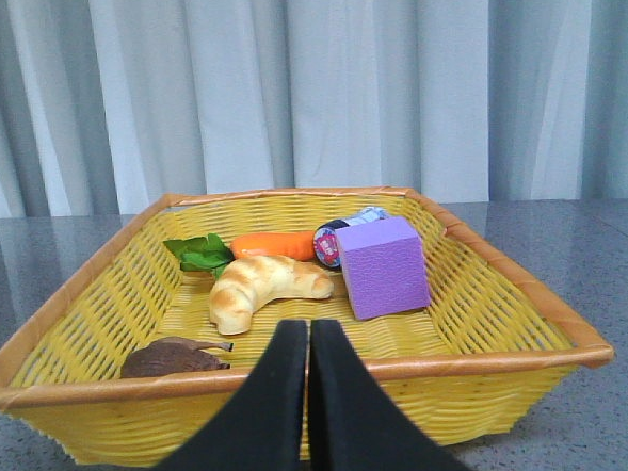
What distance is the point at 310,165 from the camera at? Answer: I'd estimate 0.73 metres.
depth from camera for the point at 429,83 Answer: Somewhere near 0.69 metres.
Estimate depth: the point at 625,135. Answer: The camera is 0.71 metres from the point at 625,135.
